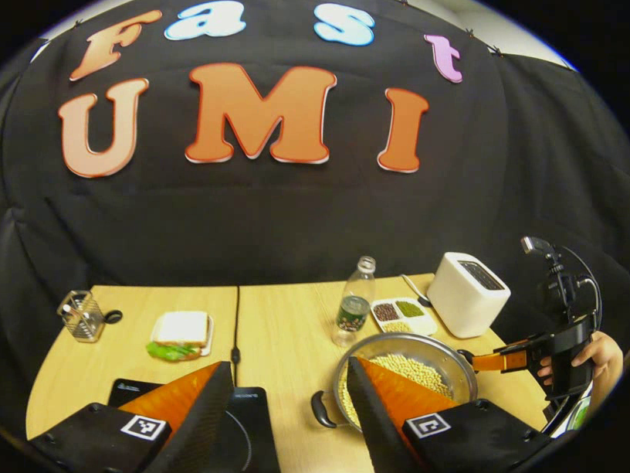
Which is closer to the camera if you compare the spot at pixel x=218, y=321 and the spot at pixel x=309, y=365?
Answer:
The spot at pixel x=309, y=365
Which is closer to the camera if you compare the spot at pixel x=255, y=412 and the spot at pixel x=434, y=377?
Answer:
The spot at pixel x=255, y=412
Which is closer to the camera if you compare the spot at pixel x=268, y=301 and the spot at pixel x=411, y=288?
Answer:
The spot at pixel x=268, y=301
